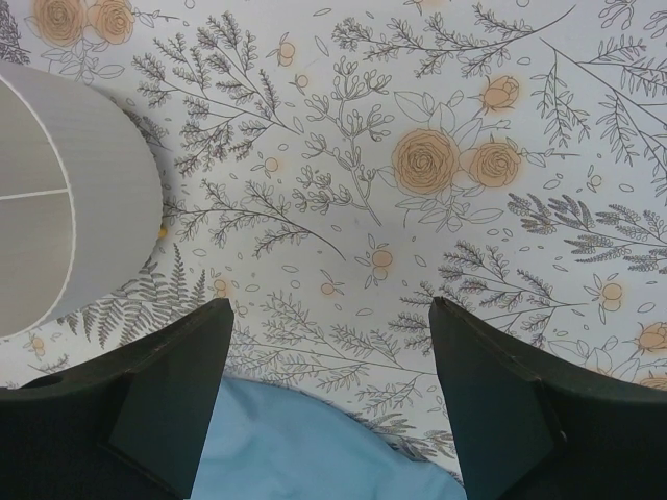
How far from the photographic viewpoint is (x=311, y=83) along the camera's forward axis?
0.25m

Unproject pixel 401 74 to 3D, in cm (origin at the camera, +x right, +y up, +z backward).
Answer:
(4.0, 10.5, -23.9)

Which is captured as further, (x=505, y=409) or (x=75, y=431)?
(x=505, y=409)

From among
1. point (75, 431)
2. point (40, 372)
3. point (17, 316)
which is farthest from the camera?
point (40, 372)

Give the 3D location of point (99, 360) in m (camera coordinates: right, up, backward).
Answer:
(-0.051, -0.023, -0.089)

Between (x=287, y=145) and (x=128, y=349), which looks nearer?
(x=128, y=349)

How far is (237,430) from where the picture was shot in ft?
0.94

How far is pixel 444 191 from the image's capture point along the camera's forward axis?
24.9 cm

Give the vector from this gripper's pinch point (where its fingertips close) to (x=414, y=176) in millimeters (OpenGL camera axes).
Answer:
(50, 67, -101)

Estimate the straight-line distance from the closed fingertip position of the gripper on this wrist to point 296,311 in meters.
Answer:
0.14

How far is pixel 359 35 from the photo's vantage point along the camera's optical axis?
0.783 feet

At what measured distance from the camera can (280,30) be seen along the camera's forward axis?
0.25m

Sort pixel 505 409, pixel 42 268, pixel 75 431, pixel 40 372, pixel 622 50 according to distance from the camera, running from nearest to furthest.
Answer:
pixel 75 431
pixel 505 409
pixel 622 50
pixel 42 268
pixel 40 372

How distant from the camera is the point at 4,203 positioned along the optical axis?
10.24 inches

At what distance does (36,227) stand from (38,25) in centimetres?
13.7

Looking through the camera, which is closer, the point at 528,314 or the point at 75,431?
the point at 75,431

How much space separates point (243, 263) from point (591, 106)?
0.759ft

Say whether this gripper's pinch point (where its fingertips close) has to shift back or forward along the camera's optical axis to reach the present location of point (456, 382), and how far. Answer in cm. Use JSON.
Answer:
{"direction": "back", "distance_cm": 3.0}

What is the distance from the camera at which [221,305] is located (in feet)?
0.45

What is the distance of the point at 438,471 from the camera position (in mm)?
286

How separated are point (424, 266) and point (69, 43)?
0.921ft

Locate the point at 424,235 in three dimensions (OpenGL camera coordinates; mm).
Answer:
(57, 12, -257)

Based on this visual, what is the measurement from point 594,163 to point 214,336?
0.23 m

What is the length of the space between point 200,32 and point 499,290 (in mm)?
248

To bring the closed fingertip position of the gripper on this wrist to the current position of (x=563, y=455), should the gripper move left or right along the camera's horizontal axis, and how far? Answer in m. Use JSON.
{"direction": "right", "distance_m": 0.038}

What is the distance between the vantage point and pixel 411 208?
0.26 metres

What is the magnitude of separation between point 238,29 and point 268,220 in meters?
0.12
